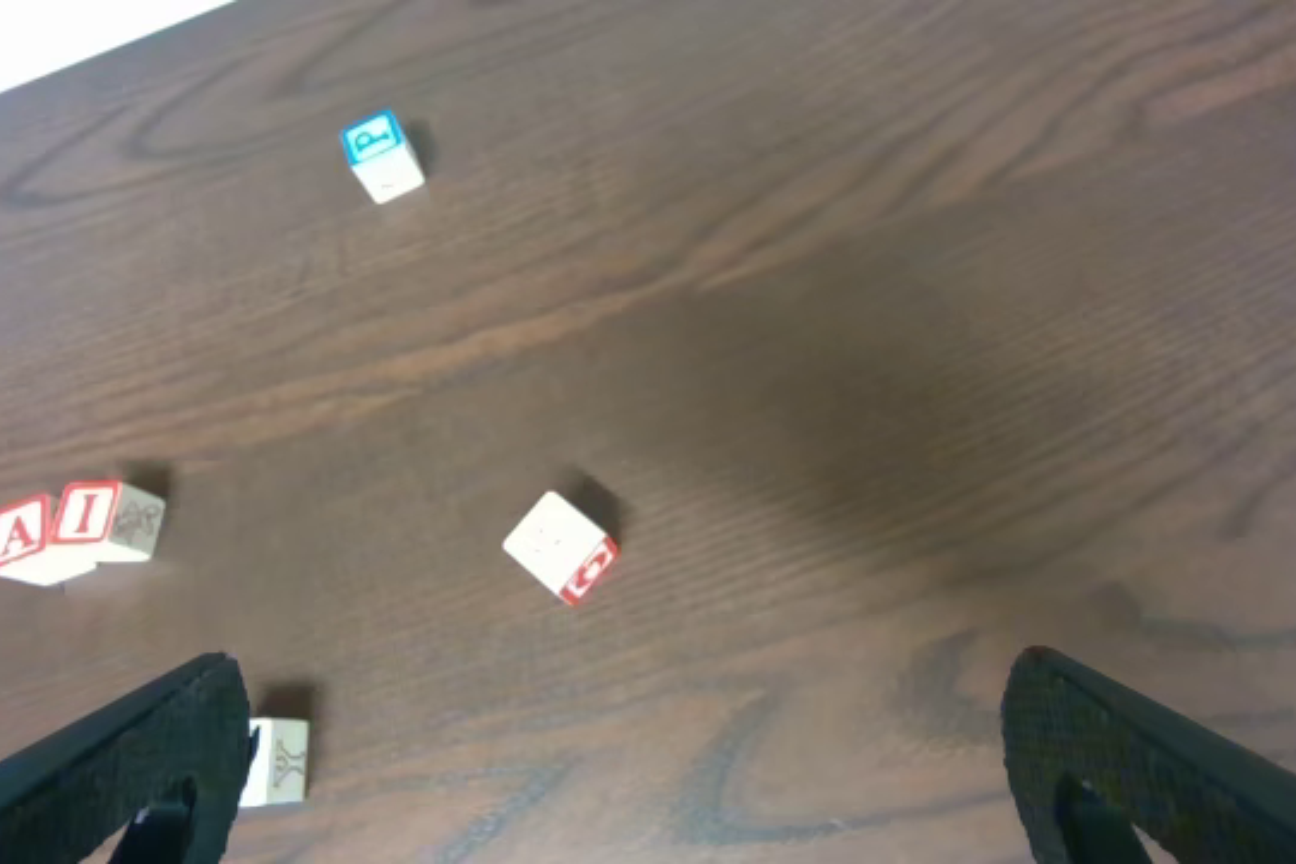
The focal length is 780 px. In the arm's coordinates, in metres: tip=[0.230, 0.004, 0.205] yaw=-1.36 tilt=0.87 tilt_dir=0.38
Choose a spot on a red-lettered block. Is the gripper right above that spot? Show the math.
Red-lettered block: at (27, 560)
Going straight down, the gripper lands at: (733, 761)
Offset right in the image ≈ -0.307 m
Offset up in the image ≈ 0.080 m
Image right, in the arm's axes = (cos(yaw), sin(yaw)) = (cos(-1.36), sin(-1.36)) = (0.209, -0.978)
Image up, in the arm's axes = (-sin(yaw), cos(yaw)) = (0.978, 0.209)
Move = offset right × image right + offset up × image up = -0.307 × (0.209, -0.978) + 0.080 × (0.978, 0.209) = (0.014, 0.317) m
Goal = tip + move = (0.230, 0.004) + (0.014, 0.317) = (0.244, 0.321) m
Length of the move = √(0.014² + 0.317²) = 0.317 m
Lined up (within 0.02 m)? 0.317 ≥ 0.02, so no
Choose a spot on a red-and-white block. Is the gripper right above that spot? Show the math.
Red-and-white block: at (560, 543)
Going straight down, the gripper lands at: (733, 761)
Offset right in the image ≈ -0.059 m
Offset up in the image ≈ 0.076 m
Image right, in the arm's axes = (cos(yaw), sin(yaw)) = (cos(-1.36), sin(-1.36)) = (0.209, -0.978)
Image up, in the arm's axes = (-sin(yaw), cos(yaw)) = (0.978, 0.209)
Move = offset right × image right + offset up × image up = -0.059 × (0.209, -0.978) + 0.076 × (0.978, 0.209) = (0.062, 0.074) m
Goal = tip + move = (0.230, 0.004) + (0.062, 0.074) = (0.292, 0.078) m
Length of the move = √(0.062² + 0.074²) = 0.097 m
Lined up (within 0.02 m)? 0.097 ≥ 0.02, so no
